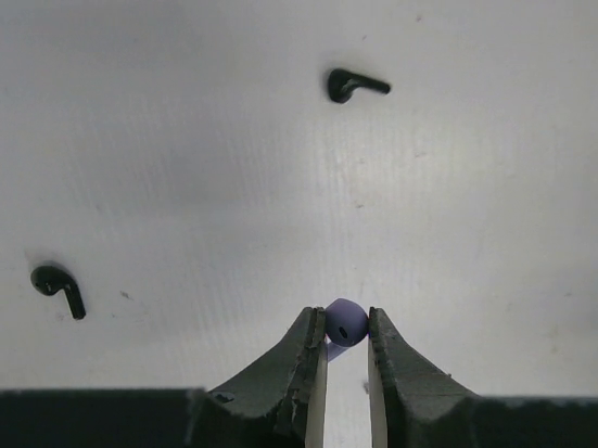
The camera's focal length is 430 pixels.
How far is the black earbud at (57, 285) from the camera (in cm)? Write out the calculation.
Real size ≈ 2.8 cm
Opposite edges: (36, 269), (84, 305)
Size in pixels = √((84 − 36)² + (305 − 269)²) = 60 px
Depth = focal length × real size / size in pixels = 430 × 2.8 / 60 = 20.1 cm
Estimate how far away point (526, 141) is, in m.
0.24
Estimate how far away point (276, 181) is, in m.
0.22
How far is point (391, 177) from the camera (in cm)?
23.3
